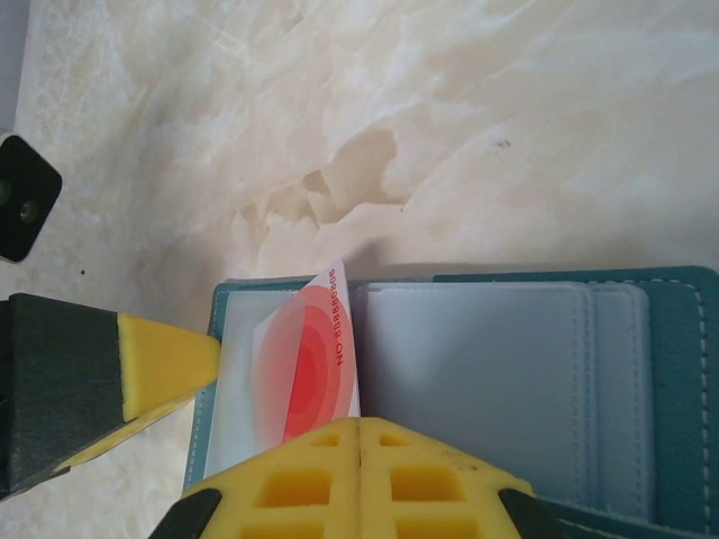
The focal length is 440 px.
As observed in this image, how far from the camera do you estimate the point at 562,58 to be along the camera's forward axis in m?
0.10

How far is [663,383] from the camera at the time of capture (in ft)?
0.26

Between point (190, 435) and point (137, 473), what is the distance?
0.05 meters

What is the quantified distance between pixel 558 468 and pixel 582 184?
59mm

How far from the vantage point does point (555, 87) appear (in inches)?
4.00

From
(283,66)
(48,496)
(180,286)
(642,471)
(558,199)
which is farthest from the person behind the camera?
(48,496)

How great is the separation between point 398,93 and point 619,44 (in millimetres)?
59

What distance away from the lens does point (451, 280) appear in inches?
4.44

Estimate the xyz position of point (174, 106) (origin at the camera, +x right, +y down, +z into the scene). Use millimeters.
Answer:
(-97, -89, 231)

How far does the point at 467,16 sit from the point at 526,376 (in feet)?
0.32

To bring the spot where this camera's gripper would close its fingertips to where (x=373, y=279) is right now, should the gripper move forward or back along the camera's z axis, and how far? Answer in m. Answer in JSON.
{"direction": "forward", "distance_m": 0.037}

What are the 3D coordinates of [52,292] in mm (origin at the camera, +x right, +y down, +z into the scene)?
(-231, 14, 329)

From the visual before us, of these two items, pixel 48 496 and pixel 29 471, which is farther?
pixel 48 496

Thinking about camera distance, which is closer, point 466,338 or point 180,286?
point 466,338

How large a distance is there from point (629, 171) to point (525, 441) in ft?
0.19

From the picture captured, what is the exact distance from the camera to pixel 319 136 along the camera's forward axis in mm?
153

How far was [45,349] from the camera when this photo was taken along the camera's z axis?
0.13m

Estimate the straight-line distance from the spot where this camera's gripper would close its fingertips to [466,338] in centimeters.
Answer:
3.2

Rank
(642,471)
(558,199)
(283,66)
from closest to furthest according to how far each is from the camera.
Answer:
(642,471)
(558,199)
(283,66)

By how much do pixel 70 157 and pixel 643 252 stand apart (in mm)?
390

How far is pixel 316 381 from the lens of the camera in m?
0.12

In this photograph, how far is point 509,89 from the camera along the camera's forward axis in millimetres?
109

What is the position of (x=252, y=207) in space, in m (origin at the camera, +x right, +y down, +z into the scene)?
(-0.042, -0.026, 0.174)

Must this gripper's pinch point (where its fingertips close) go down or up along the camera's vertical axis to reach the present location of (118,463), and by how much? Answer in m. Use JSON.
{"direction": "down", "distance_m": 0.061}

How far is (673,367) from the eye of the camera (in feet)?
0.26

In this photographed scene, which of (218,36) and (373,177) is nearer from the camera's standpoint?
(373,177)

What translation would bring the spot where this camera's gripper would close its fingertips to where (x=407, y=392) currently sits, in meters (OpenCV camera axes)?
(0.011, -0.007, 0.014)
